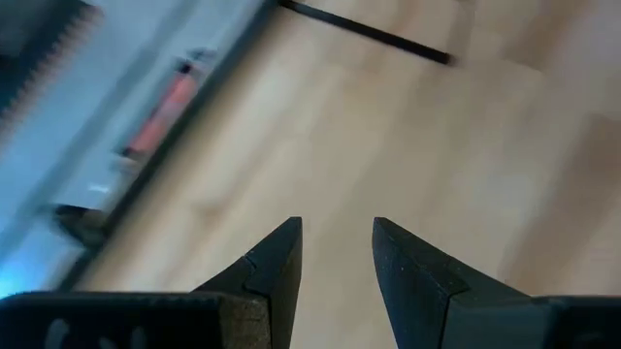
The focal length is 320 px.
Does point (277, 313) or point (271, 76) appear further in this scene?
point (271, 76)

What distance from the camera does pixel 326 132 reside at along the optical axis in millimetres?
311

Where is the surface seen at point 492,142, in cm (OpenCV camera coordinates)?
(15.3, -3.0, 26.6)

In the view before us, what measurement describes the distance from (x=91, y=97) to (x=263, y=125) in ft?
0.963

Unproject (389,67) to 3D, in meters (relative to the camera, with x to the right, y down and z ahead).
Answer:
(0.077, -0.110, 0.312)

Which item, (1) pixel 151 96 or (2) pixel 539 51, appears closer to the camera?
(2) pixel 539 51

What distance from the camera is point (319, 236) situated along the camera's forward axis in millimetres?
283

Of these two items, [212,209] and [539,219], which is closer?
[539,219]

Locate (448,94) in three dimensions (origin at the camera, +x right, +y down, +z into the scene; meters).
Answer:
(0.125, -0.076, 0.288)

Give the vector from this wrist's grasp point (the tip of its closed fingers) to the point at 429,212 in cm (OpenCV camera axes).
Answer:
(8.8, 1.1, 15.4)

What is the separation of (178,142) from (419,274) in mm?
334

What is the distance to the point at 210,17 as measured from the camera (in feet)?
1.374

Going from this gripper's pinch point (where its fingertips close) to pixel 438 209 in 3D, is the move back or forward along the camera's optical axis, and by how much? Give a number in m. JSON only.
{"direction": "forward", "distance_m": 0.153}

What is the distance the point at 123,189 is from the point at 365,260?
0.882 feet

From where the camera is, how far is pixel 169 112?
0.382m

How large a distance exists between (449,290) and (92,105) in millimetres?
523

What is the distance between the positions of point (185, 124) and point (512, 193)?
12.81 inches

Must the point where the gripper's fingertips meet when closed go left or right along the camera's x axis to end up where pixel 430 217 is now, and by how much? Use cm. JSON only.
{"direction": "right", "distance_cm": 8.8}

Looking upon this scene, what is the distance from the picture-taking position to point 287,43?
0.356 metres

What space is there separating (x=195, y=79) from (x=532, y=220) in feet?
1.174

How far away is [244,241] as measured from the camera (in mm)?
302

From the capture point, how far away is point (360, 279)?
264mm

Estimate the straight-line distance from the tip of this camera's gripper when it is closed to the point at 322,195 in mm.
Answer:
184

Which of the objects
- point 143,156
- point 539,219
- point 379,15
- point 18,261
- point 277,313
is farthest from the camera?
point 18,261

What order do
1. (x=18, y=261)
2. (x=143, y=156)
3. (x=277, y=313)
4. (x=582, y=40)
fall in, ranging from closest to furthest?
(x=277, y=313)
(x=582, y=40)
(x=143, y=156)
(x=18, y=261)

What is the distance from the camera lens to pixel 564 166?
24.6 cm

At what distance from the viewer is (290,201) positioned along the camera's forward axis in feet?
0.986
